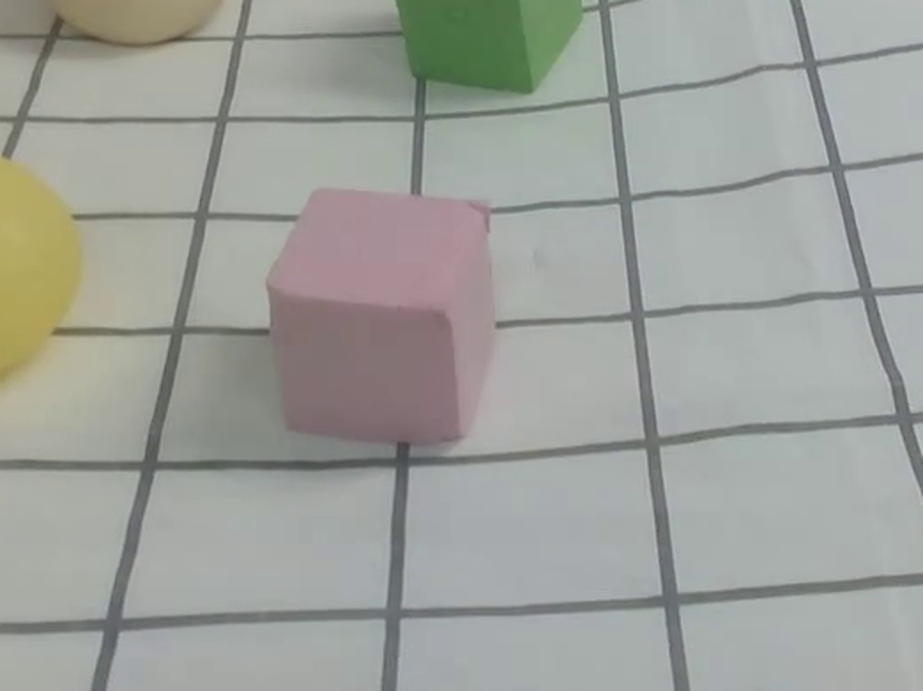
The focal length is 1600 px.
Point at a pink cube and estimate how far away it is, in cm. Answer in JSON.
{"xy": [381, 281], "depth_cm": 28.8}
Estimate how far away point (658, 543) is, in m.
0.288
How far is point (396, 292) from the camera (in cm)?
28.6
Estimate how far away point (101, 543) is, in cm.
28.7
